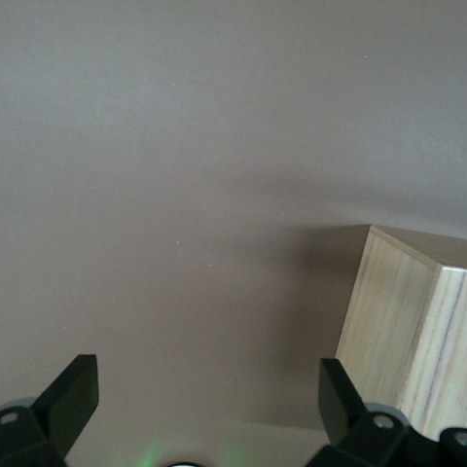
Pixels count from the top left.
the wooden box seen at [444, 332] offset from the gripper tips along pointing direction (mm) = 273
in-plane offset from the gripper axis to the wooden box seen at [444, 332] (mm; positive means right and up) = [259, -74]
